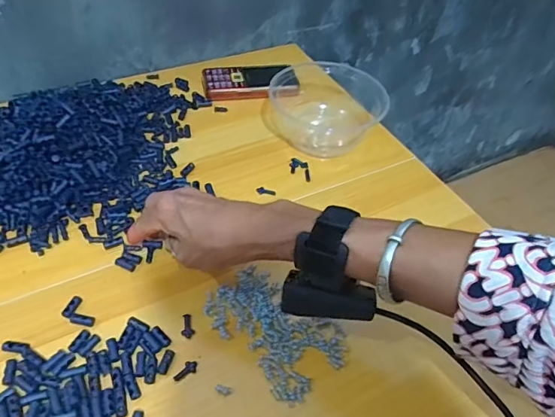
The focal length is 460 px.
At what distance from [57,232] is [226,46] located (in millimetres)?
376

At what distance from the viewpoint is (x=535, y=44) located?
1.068m

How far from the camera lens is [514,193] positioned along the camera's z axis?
133.6 centimetres

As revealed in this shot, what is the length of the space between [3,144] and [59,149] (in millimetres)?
59

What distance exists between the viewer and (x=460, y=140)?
1199mm

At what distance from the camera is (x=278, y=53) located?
28.33 inches

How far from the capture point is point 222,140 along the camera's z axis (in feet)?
1.829

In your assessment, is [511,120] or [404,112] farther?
[511,120]

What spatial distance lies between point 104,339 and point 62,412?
59mm

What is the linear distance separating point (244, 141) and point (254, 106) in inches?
2.58

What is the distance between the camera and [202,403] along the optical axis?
342 millimetres

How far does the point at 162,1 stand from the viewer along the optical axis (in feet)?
1.973

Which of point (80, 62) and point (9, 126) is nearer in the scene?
point (9, 126)

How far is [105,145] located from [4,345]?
222 mm

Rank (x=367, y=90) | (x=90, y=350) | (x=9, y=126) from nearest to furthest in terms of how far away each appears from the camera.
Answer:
(x=90, y=350)
(x=9, y=126)
(x=367, y=90)

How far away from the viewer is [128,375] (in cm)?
34.8

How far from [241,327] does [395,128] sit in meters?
0.760

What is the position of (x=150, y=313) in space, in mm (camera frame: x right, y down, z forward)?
(-107, 89, 387)

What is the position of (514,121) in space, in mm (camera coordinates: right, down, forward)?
(659, -241, 1272)

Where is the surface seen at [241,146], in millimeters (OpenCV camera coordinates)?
(-43, -75, 555)

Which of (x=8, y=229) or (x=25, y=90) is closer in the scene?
(x=8, y=229)

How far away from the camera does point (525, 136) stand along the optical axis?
4.467 feet

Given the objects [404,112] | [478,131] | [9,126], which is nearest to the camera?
[9,126]
